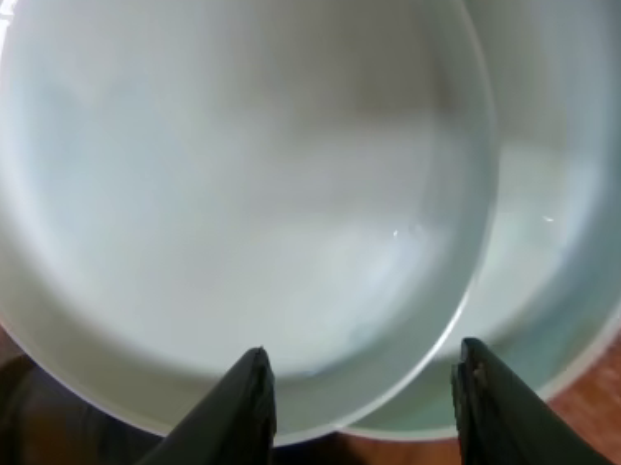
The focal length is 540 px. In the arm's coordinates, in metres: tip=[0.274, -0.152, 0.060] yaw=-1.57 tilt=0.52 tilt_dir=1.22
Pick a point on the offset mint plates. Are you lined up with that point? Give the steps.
Offset mint plates: pixel (208, 144)
Spot straight below the gripper: (456, 269)
Error right in the picture ≈ -0.075 m
Error up in the picture ≈ 0.030 m
Picture right, in the arm's axes = (cos(yaw), sin(yaw)) = (cos(-1.57), sin(-1.57)) = (0.001, -1.000)
Picture up, in the arm's axes = (-sin(yaw), cos(yaw)) = (1.000, 0.001)
Move = error right × picture right + error up × picture up = -0.075 × (0.001, -1.000) + 0.030 × (1.000, 0.001) = (0.030, 0.075) m
Target = tip + move = (0.274, -0.152) + (0.030, 0.075) = (0.304, -0.077) m
Length of the move = √(0.030² + 0.075²) = 0.081 m
Lined up (within 0.02 m)? 0.081 ≥ 0.02, so no
